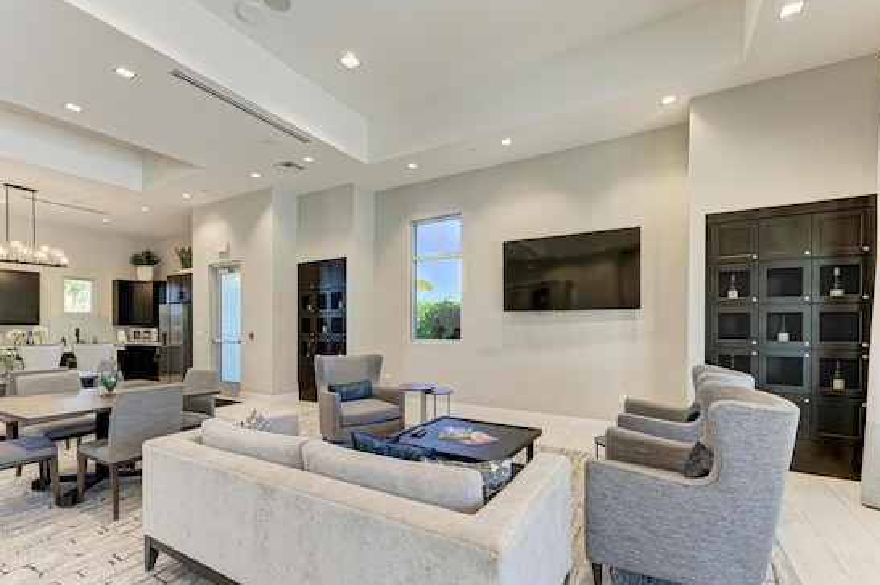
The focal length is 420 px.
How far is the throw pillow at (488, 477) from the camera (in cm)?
177.5
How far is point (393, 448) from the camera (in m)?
1.923
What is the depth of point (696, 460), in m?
1.998
